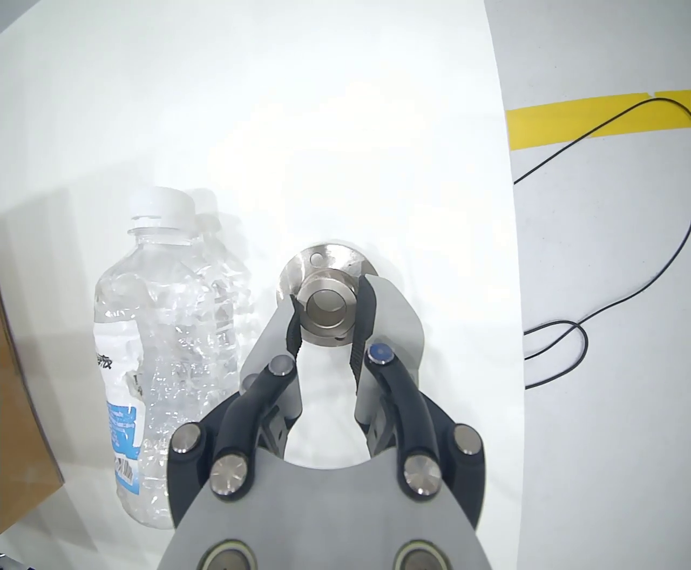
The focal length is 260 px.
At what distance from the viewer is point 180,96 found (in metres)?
0.15

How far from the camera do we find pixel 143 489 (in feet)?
0.42

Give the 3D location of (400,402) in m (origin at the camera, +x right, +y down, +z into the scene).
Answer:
(0.016, 0.029, 0.066)

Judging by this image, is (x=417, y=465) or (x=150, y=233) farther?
(x=150, y=233)

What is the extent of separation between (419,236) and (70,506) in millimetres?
420

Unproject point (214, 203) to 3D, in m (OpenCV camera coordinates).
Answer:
(-0.073, -0.050, 0.155)

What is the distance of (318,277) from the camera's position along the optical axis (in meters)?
0.12

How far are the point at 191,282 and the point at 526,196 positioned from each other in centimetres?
82.4

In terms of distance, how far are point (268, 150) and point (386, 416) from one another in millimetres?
145

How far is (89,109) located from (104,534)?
384 mm

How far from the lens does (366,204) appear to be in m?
0.14

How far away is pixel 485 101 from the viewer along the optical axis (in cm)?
12.3

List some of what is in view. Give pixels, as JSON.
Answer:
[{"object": "black cable", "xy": [621, 303]}, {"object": "metal flange", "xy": [318, 265]}]

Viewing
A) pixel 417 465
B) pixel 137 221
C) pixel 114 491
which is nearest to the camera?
pixel 417 465

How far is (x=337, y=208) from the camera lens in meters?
0.14

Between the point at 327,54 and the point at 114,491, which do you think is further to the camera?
the point at 114,491

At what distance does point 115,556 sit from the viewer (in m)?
0.25

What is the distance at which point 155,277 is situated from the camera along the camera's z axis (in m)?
0.12
